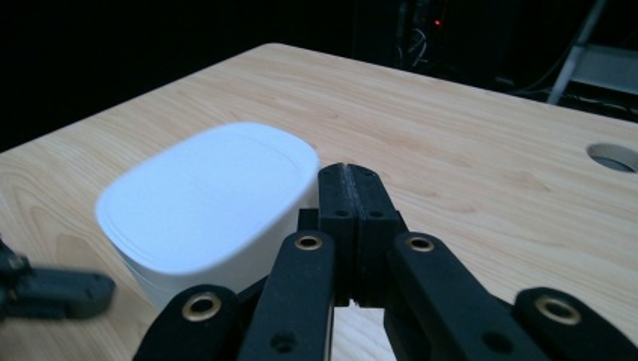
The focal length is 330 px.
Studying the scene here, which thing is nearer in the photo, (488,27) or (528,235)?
(528,235)

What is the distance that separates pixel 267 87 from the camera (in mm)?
484

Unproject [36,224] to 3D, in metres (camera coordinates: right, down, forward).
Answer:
(-0.250, 0.040, 0.288)

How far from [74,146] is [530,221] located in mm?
481

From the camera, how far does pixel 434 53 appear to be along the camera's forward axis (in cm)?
189.7

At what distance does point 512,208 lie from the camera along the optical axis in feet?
0.918

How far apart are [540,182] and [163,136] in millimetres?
408

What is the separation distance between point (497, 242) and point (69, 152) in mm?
449

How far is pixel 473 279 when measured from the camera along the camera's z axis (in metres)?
0.061

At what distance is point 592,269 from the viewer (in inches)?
9.04

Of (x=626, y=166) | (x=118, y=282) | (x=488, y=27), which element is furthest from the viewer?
(x=488, y=27)

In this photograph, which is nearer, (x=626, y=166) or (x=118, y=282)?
(x=118, y=282)

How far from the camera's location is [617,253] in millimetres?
240

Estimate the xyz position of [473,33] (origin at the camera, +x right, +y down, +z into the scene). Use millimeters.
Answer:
(757, -716, 1589)

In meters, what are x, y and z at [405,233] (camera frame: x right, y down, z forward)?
(0.020, 0.013, 0.076)

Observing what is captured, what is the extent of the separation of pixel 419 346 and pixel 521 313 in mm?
19

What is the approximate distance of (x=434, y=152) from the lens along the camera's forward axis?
0.347 meters

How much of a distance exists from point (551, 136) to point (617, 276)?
7.31 inches

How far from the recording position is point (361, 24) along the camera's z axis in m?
1.481

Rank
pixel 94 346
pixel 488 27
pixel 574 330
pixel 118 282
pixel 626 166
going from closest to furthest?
pixel 574 330 < pixel 94 346 < pixel 118 282 < pixel 626 166 < pixel 488 27

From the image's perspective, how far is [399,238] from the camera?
7.5cm

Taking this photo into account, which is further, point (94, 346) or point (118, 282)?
point (118, 282)

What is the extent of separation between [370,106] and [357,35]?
1223mm
